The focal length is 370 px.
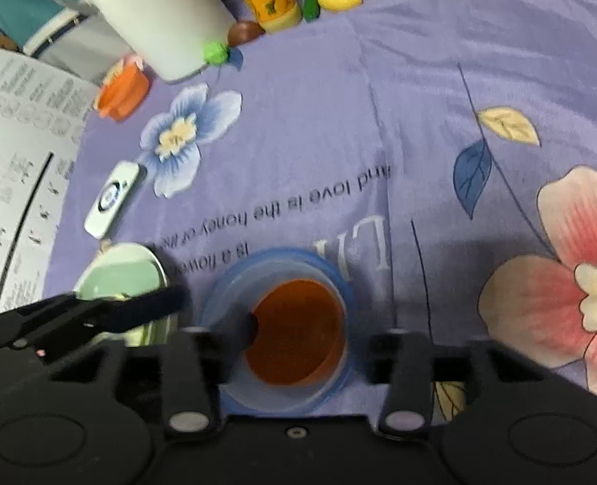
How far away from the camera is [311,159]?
0.30 metres

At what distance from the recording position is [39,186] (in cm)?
52.3

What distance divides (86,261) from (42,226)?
0.20m

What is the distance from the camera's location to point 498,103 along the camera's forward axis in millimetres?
238

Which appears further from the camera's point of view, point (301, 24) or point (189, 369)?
point (301, 24)

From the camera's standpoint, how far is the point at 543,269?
0.18 metres

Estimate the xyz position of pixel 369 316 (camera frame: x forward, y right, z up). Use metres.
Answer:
(0.226, 0.045, -0.047)

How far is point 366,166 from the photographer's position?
0.894ft

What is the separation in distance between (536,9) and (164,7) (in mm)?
435

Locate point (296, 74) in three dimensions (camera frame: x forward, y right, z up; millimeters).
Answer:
(358, -2, 177)

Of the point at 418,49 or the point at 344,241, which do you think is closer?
the point at 344,241

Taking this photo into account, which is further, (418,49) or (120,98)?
(120,98)

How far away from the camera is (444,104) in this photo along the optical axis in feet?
0.86

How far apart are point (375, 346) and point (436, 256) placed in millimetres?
148

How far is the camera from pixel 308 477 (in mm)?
46

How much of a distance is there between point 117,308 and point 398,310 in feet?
0.53

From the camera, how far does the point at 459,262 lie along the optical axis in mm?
213

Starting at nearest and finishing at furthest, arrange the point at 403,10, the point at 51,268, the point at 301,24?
the point at 403,10 → the point at 301,24 → the point at 51,268

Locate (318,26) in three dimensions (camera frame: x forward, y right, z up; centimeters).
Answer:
(37.8, 2.4, 25.3)

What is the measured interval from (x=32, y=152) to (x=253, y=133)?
19.14 inches

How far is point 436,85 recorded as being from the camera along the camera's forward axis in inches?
10.68

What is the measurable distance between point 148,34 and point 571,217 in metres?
0.51

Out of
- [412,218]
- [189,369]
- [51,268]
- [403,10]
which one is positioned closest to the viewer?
[189,369]
